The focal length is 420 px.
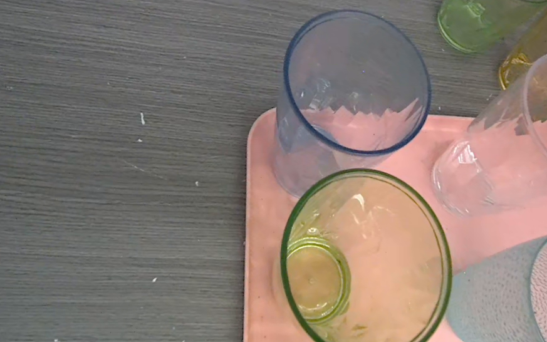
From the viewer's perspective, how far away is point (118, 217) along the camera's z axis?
325 millimetres

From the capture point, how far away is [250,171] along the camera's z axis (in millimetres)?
346

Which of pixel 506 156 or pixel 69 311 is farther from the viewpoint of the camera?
pixel 69 311

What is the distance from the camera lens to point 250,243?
1.081 ft

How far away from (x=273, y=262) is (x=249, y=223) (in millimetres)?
33

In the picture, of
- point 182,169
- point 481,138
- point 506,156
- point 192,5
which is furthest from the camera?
point 192,5

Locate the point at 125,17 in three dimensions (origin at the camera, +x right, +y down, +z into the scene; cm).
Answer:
(-12.8, -12.7, 37.3)

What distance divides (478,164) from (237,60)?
0.216 m

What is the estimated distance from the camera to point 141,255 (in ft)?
1.047

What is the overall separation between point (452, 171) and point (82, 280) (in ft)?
0.943

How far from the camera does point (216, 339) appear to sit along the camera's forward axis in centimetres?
31.0

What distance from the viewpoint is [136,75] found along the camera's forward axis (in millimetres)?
359

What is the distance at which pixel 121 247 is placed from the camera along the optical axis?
1.046 feet

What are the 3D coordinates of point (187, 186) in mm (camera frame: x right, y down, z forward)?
(-66, 11, 338)

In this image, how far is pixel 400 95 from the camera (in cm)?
24.4

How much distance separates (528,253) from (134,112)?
298 millimetres

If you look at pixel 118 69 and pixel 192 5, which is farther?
pixel 192 5
